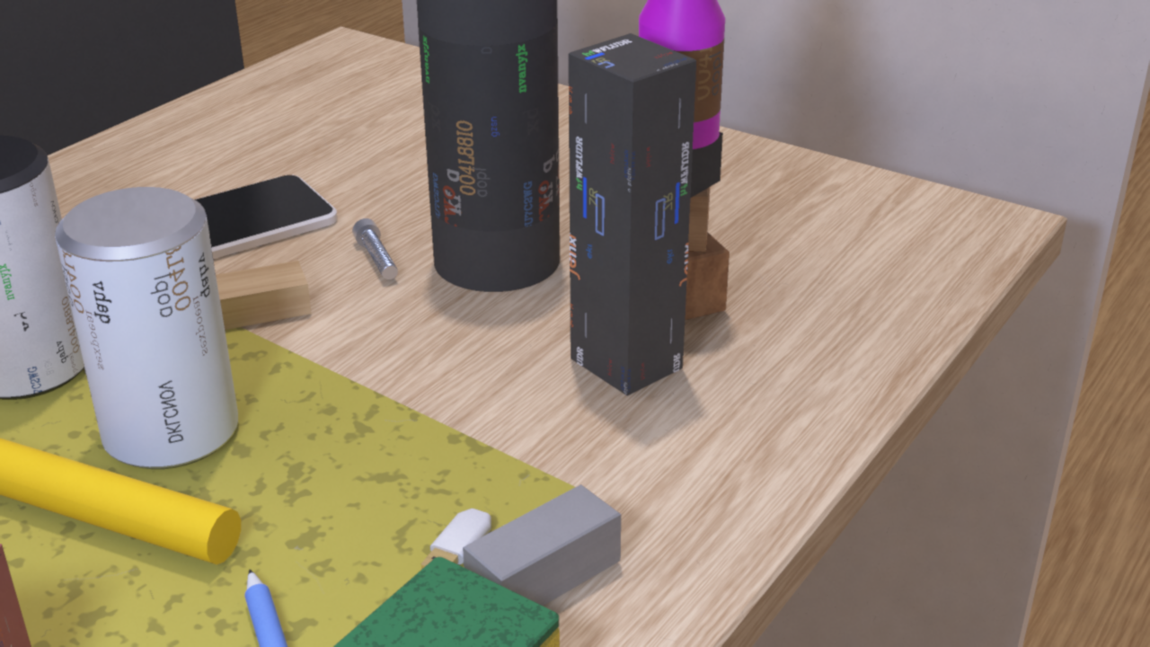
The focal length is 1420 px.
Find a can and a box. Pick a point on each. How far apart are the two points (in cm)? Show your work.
Can: pixel (149, 325), depth ≈ 63.4 cm
Box: pixel (629, 208), depth ≈ 67.4 cm
Offset across the image ≈ 22.3 cm
Depth offset = 67.4 - 63.4 = 4.0 cm
Straight-line distance = √(offset across the image² + depth offset²) = √(22.3² + 4.0²) = 22.7 cm
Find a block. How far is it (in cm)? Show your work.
Pixel: (263, 295)
Edge pixels: (259, 267), (268, 321)
Size in the image = √((268 - 259)² + (321 - 267)²) = 55 px
Physical size ≈ 3.2 cm
Distance = focal length · physical size / size in the image = 1420 · 3.2 / 55 = 82.6 cm
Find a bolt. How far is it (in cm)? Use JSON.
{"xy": [375, 246], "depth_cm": 84.2}
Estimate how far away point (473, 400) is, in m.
0.730
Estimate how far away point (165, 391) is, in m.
0.654
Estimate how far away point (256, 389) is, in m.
0.737
